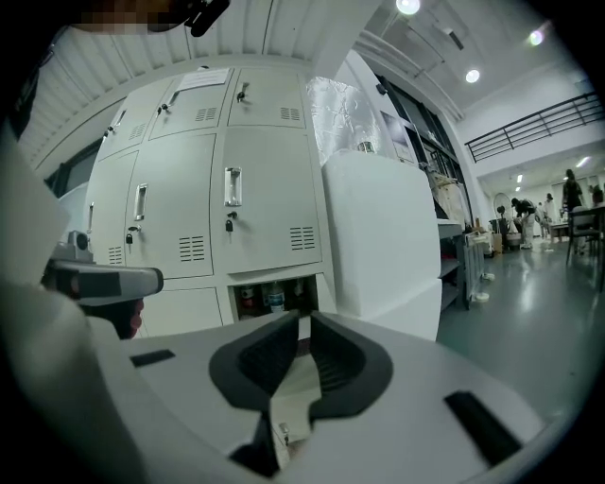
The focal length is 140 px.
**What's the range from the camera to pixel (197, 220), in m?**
0.314

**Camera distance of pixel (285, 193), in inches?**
14.9

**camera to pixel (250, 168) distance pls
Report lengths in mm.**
354

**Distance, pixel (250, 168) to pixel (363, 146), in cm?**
46.5

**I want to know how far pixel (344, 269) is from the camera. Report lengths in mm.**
412

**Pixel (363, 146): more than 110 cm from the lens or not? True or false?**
False.

